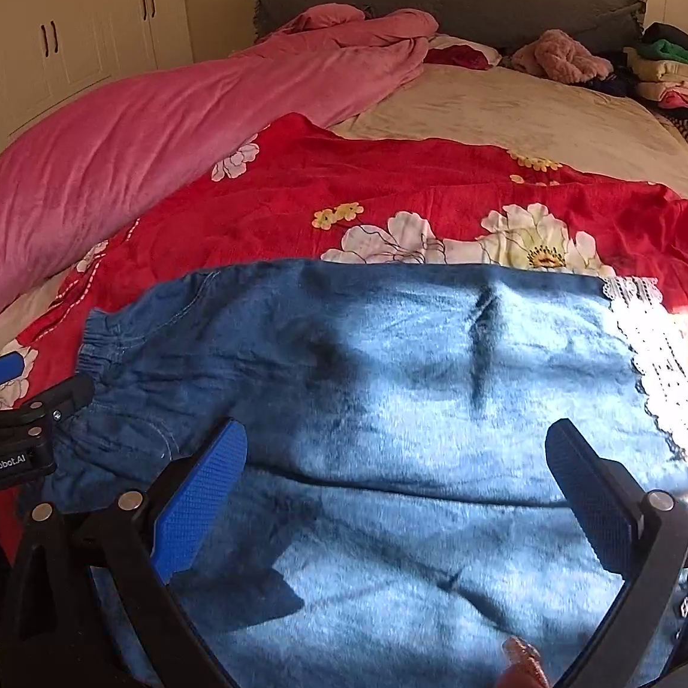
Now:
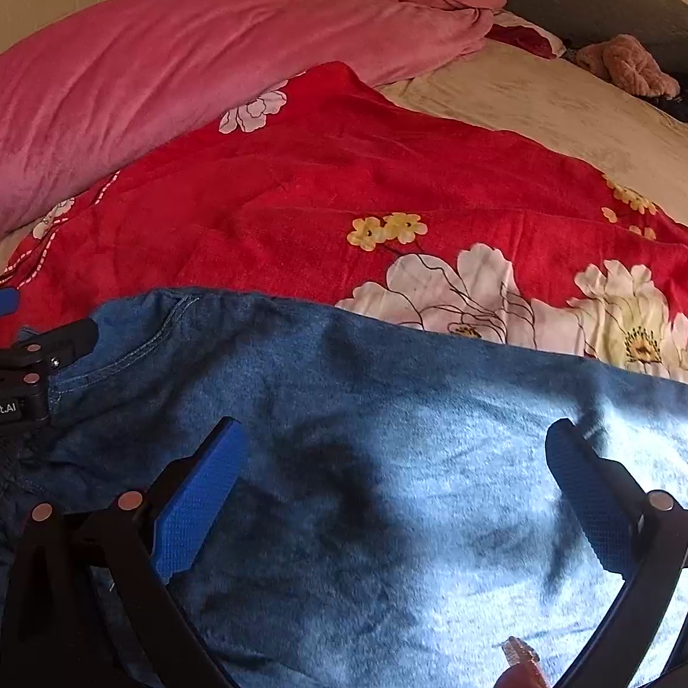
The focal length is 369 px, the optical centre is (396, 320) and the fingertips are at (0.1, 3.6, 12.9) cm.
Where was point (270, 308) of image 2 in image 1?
[268, 264]
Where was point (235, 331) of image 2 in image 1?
[246, 282]
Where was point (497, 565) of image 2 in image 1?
[429, 388]
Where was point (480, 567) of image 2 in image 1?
[415, 389]
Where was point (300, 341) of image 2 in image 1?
[288, 277]
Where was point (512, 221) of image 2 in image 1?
[424, 194]
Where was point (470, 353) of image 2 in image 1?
[395, 269]
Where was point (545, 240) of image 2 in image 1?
[452, 201]
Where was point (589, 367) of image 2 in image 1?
[485, 267]
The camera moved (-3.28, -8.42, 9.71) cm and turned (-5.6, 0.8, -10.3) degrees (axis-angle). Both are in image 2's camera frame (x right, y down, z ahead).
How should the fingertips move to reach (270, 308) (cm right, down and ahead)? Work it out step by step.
Match in image 1: (268, 264)
Lens distortion: small
With the camera's turn undone = (268, 264) rotated by (5.6, -0.8, 10.3) degrees = (275, 203)
Disparity in y = 203 - 308 = -105 px
Pixels from centre = 203 - 320 = -117 px
Depth = (focal length * move down - pixels from centre * move ahead) / disparity = (369 * (-8.42) - (-117) * 9.71) / (-105) = (-3106.98 - (-1136.07)) / (-105) = -1970.91 / (-105) = 18.8 cm
Right of the camera ~ -6.7 cm
Down from the camera ~ -0.6 cm
From the fingertips = (right, down, depth) - fingertips = (-6.7, -0.6, 18.8) - (0.1, 3.6, 12.9) = (-6.8, -4.2, 5.9) cm
Would closing now pinch that exact spot? no
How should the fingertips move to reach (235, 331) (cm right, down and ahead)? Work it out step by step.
Match in image 1: (246, 282)
Lens distortion: too large to triangulate
Estimated depth ~ 17.1 cm
Right of the camera ~ -8.0 cm
Down from the camera ~ 0.5 cm
From the fingertips = (right, down, depth) - fingertips = (-8.0, 0.5, 17.1) - (0.1, 3.6, 12.9) = (-8.1, -3.1, 4.2) cm
Would closing now pinch that exact spot? no
